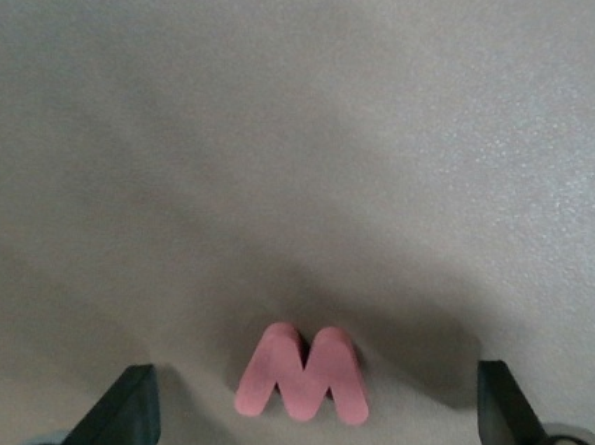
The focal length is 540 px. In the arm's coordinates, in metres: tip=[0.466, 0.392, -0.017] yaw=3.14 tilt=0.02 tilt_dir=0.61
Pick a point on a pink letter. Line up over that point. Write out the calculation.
Pink letter: pixel (331, 370)
Going straight down, the gripper lands at: (318, 370)
Error right in the picture ~ 0.005 m
Error up in the picture ~ 0.010 m
Picture right, in the arm's axes = (cos(yaw), sin(yaw)) = (cos(3.14), sin(3.14)) = (-1.000, 0.002)
Picture up, in the arm's axes = (-sin(yaw), cos(yaw)) = (-0.002, -1.000)
Move = error right * picture right + error up * picture up = 0.005 * (-1.000, 0.002) + 0.010 * (-0.002, -1.000) = (-0.005, -0.010) m
Goal = tip + move = (0.466, 0.392) + (-0.005, -0.010) = (0.461, 0.382) m
Length of the move = sqrt((-0.005)**2 + (-0.010)**2) = 0.011 m
Lined up before moving (within 0.02 m)? 0.011 < 0.02, so yes
